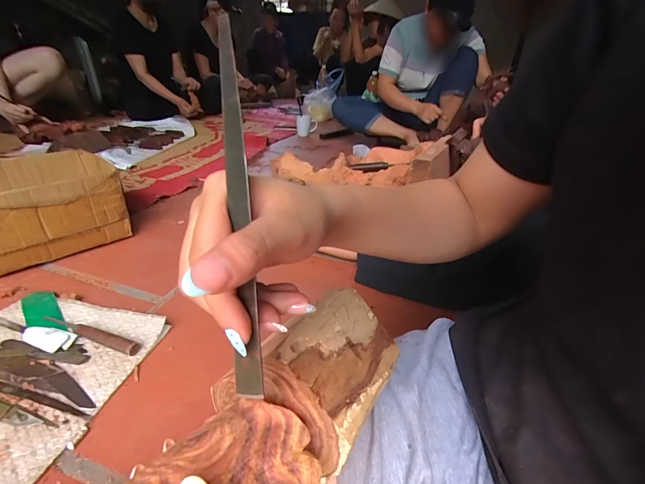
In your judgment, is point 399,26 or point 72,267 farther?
point 399,26

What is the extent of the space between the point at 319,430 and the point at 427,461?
0.101m

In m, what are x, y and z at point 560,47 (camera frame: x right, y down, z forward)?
(0.159, -0.129, 0.216)

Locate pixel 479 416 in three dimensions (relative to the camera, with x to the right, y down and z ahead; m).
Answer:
(0.119, 0.133, 0.248)

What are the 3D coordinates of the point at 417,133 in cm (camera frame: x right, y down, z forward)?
(45.5, -52.1, 155.3)

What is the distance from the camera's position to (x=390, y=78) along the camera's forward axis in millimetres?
1550

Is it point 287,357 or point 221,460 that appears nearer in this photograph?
point 221,460

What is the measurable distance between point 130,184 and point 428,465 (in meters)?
1.145

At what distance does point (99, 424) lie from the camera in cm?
38.7

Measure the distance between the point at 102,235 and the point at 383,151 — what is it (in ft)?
2.360

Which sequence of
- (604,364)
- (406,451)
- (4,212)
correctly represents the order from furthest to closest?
(4,212)
(406,451)
(604,364)

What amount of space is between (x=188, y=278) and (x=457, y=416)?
24.3cm

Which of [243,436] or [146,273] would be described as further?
[146,273]

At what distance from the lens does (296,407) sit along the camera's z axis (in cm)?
18.6

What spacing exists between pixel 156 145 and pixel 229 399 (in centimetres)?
156.3

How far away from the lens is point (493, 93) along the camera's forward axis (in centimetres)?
121.1

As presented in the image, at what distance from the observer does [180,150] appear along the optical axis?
4.720 feet

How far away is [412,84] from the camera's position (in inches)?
66.74

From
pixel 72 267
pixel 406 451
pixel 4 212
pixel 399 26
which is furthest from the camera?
pixel 399 26

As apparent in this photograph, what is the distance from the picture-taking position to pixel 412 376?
0.274 m

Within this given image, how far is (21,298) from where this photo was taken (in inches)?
22.79

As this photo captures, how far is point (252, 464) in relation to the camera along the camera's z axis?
15.0cm
